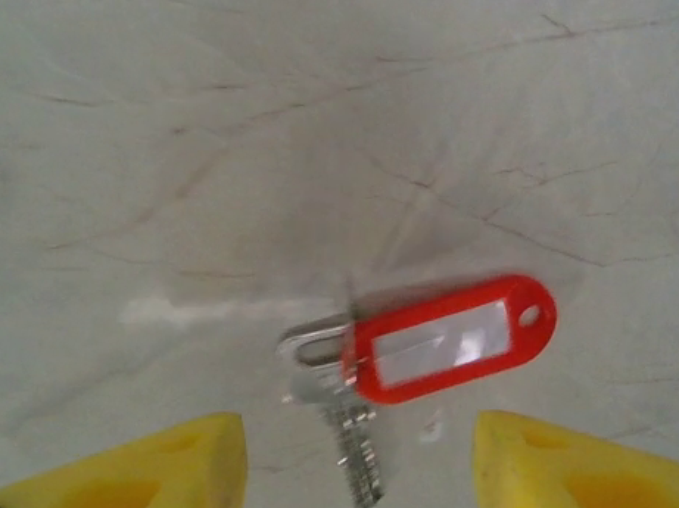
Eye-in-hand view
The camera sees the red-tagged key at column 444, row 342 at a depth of 4.9 inches.
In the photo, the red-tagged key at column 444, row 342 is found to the right of the gripper.
